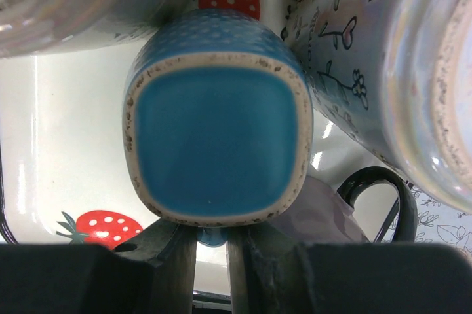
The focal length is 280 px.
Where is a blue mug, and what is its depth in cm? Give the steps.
Position in the image: (217, 119)
Opposite edges: (122, 118), (312, 118)
Apparent size = 312 - 122 = 190 px
True size ≈ 4.9 cm
Distance = focal length × true size / apparent size = 280 × 4.9 / 190 = 7.2 cm
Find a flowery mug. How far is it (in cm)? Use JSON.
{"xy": [393, 55], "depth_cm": 5.8}
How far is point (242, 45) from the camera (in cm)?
7.0
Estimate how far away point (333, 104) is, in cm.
9.5
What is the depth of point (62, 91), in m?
0.17
